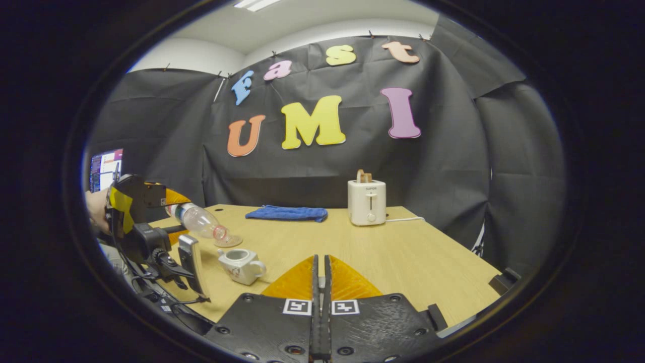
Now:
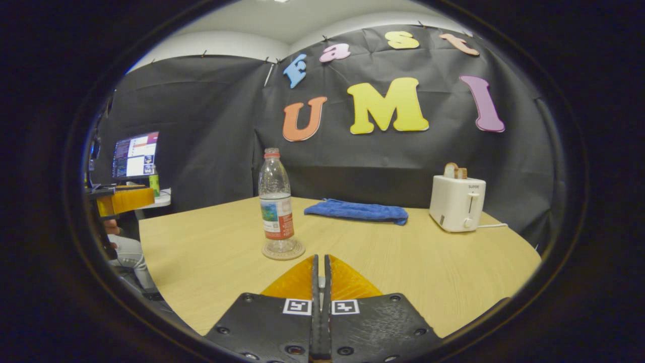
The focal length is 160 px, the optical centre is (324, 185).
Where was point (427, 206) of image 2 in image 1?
[346, 206]
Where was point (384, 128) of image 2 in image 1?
[308, 143]
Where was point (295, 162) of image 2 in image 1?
[238, 175]
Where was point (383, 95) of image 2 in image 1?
[309, 113]
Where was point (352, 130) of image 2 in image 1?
[283, 146]
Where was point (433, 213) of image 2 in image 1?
[349, 211]
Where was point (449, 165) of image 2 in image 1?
[359, 171]
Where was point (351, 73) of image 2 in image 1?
[287, 93]
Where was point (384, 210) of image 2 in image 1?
[307, 211]
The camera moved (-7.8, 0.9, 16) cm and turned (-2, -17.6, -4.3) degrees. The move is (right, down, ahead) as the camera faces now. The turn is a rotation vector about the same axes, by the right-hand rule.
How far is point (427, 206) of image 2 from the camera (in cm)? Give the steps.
Same point in image 1: (346, 206)
Lens distortion: too large to triangulate
Estimated depth ≈ 55.0 cm
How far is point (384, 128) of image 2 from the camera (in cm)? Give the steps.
Same point in image 1: (308, 143)
Lens distortion: too large to triangulate
Estimated depth ≈ 62.0 cm
